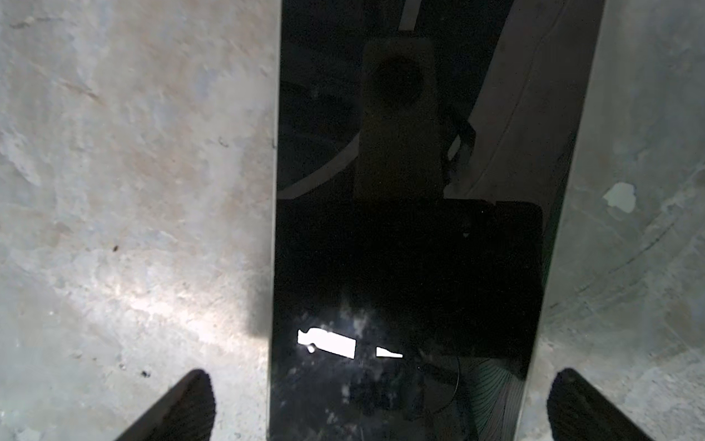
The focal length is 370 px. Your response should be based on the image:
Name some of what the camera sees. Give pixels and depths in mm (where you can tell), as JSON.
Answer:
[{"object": "table", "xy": [2, 138], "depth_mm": 106}, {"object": "phone", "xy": [436, 109]}]

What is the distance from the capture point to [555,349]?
0.108 meters

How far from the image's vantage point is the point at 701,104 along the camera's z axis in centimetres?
8.5

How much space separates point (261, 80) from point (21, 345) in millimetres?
106

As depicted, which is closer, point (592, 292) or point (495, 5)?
point (495, 5)

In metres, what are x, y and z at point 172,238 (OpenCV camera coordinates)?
(-0.050, 0.004, 0.110)

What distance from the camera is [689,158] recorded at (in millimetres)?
89

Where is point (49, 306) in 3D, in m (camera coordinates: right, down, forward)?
(-0.089, 0.023, 0.120)

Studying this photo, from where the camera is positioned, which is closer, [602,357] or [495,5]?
[495,5]

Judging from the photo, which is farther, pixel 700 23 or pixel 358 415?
pixel 358 415

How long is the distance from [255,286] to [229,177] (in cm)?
3.0

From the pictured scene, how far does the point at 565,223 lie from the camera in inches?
3.81

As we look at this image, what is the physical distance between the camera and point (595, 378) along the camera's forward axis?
0.359ft

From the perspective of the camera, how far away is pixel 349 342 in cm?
10.7

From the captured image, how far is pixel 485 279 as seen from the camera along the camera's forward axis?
9.8 cm

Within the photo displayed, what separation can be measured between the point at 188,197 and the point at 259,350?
0.047m

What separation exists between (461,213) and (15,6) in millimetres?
122

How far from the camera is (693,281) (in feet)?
0.322
